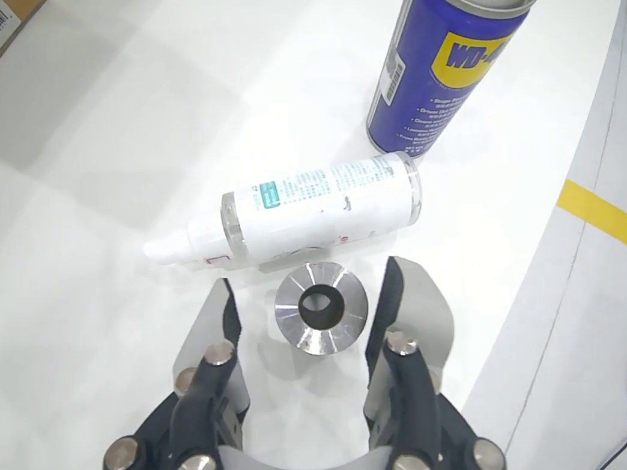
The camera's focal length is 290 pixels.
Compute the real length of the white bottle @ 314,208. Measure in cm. 13.7 cm.
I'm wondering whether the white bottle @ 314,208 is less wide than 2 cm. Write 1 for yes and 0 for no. 0
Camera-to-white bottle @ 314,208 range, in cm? 12.9 cm.
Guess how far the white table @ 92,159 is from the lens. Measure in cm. 17.2 cm.
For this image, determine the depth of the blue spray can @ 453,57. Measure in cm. 10.0 cm.
